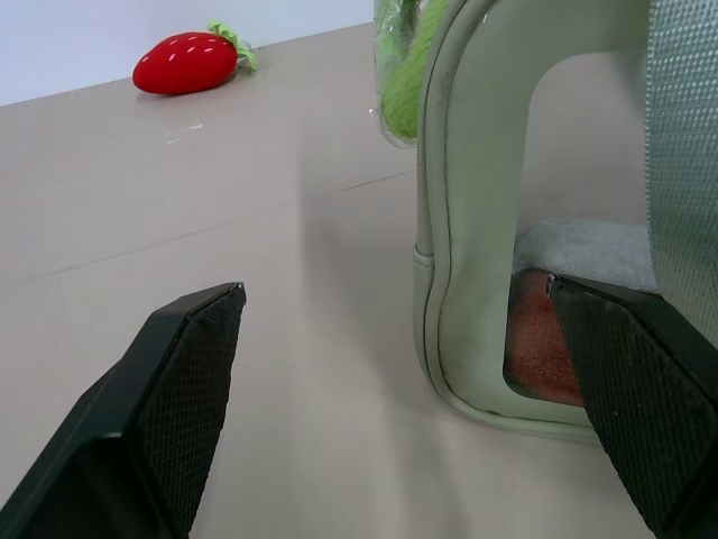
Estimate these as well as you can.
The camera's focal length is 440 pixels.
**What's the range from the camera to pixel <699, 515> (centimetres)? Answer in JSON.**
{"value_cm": 6.0}

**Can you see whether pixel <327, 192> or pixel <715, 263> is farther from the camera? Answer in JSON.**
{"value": "pixel <327, 192>"}

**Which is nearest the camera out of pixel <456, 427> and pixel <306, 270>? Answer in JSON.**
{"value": "pixel <456, 427>"}

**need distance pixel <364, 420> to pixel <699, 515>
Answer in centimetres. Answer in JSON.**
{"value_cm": 10.8}

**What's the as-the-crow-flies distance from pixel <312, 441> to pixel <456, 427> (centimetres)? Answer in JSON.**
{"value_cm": 4.9}

